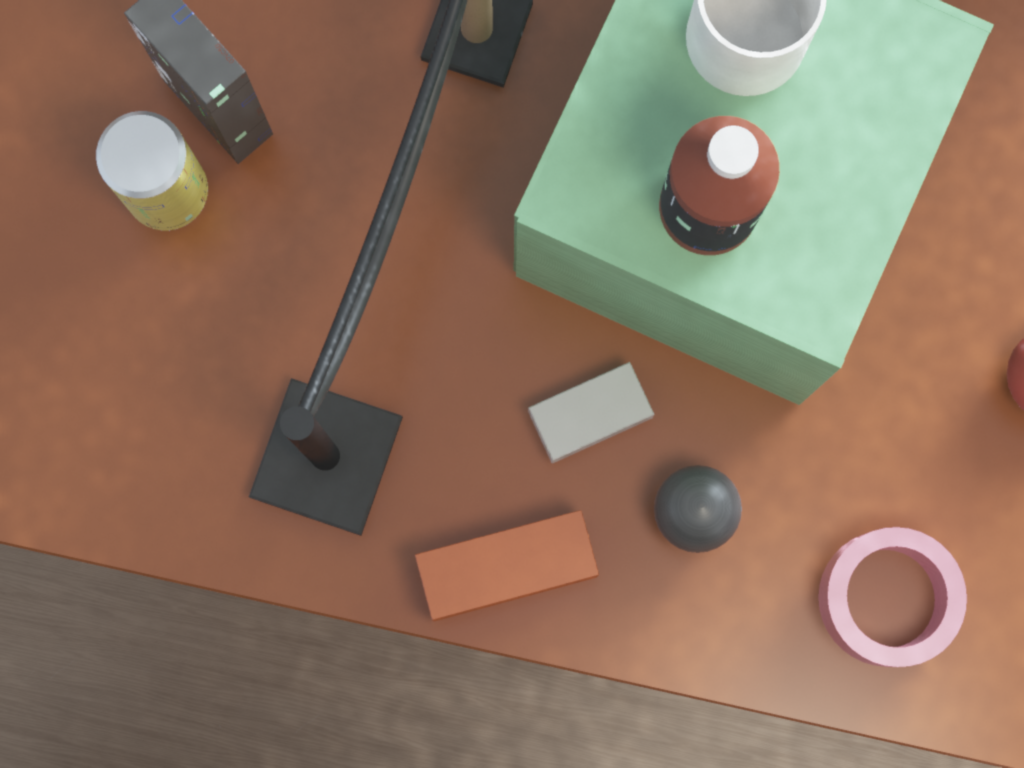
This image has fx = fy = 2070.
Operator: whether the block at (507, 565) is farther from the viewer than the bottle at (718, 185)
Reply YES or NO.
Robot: YES.
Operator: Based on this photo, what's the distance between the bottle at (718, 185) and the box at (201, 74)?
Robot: 40cm.
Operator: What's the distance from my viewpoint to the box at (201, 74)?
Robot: 148cm.
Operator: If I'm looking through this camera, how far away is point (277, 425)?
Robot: 161cm.
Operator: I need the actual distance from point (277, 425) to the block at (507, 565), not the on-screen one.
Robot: 21cm.
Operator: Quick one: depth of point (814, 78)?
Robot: 145cm.
